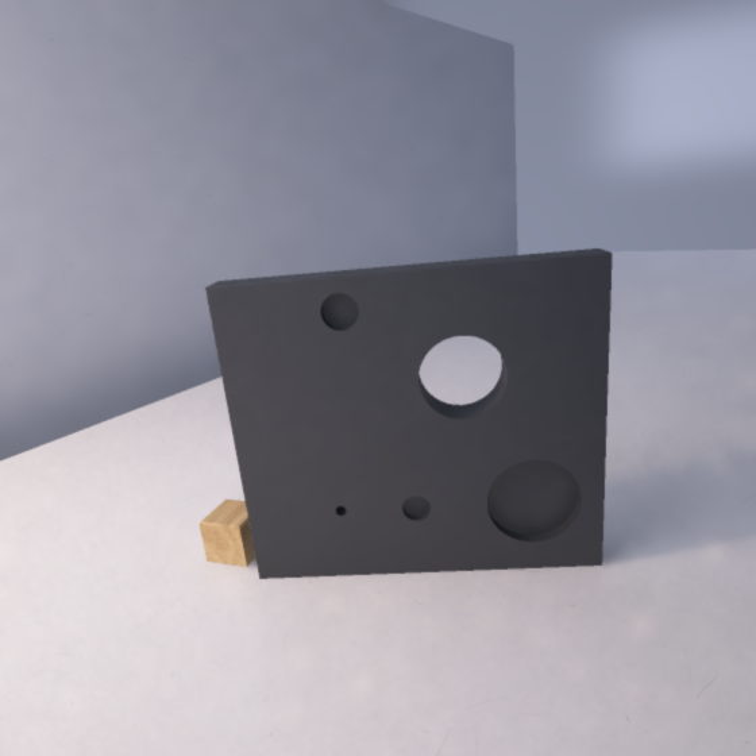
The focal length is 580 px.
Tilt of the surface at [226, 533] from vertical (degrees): 1°
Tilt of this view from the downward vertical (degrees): 72°
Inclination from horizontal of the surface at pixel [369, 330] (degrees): 90°
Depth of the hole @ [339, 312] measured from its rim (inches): 0.2 in
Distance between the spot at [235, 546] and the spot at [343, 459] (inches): 3.6 in
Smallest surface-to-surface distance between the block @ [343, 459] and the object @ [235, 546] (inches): 0.3 in
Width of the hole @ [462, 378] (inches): 1.7 in
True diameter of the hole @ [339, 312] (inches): 0.7 in
